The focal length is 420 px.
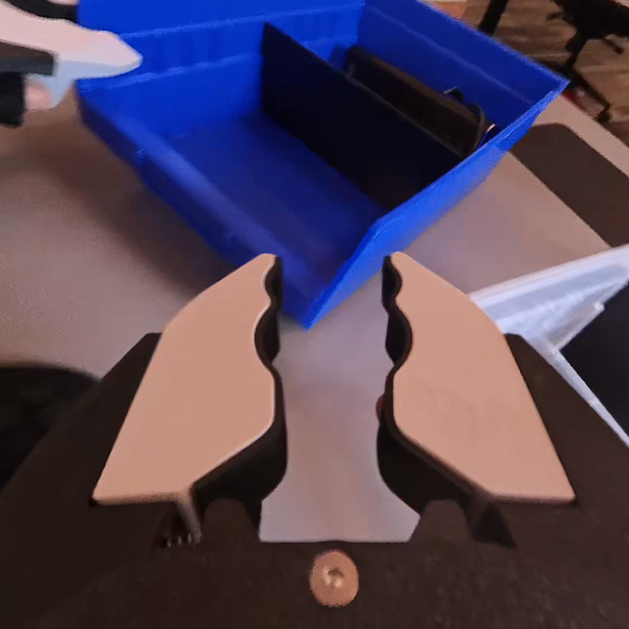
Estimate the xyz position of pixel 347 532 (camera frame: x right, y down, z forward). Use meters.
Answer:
(0.017, 0.103, 0.208)

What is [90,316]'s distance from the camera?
0.242 metres

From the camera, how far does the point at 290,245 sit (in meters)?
0.289

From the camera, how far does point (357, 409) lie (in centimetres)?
24.2

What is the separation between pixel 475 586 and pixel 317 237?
264 millimetres

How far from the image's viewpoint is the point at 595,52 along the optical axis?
2966 mm

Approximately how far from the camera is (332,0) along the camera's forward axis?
1.138 feet

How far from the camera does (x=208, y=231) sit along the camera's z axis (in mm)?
235

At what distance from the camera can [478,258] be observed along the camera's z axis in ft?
1.086

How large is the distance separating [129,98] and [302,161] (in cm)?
13.4

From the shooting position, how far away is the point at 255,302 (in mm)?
104

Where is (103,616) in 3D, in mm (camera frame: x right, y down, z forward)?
(-23, 33, 50)

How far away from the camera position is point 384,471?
0.079m

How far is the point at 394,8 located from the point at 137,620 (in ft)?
1.500

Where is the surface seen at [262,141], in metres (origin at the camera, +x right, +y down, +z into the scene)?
(-0.043, -0.148, 0.346)
